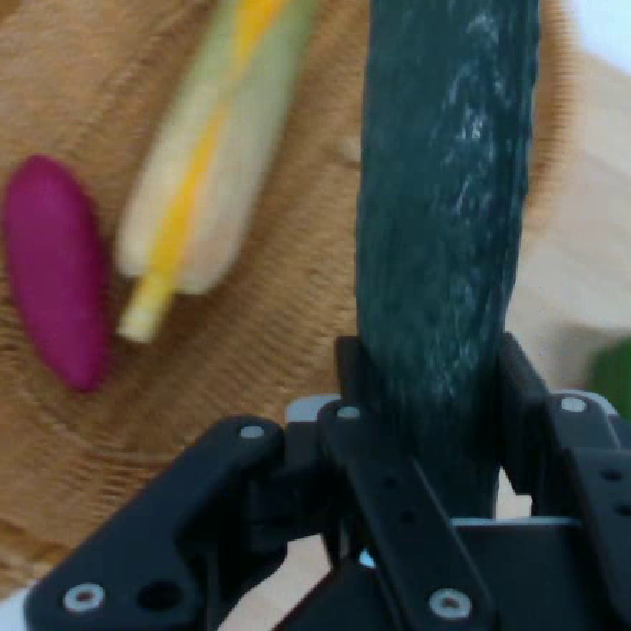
If this scene were split into depth-ordered layers for compositing, would the layer for the magenta sweet potato sit below the layer for the long dark green cucumber?

yes

Suppose a coordinate system puts the corn cob at a lower x than the long dark green cucumber. Toward which image side, left or right, does x increase?

right

If a tool must reach the long dark green cucumber from the side facing the magenta sweet potato, is that left or right, from the camera's view?

left

In a depth map where nearer surfaces are rendered brighter, which of the long dark green cucumber or the magenta sweet potato would appear brighter?

the long dark green cucumber

Which half of the photo, left or right, would you crop off to get rid of the corn cob?

left

Viewed in portrait after an anticlockwise quarter-turn, does the magenta sweet potato lie toward the top or bottom?

bottom

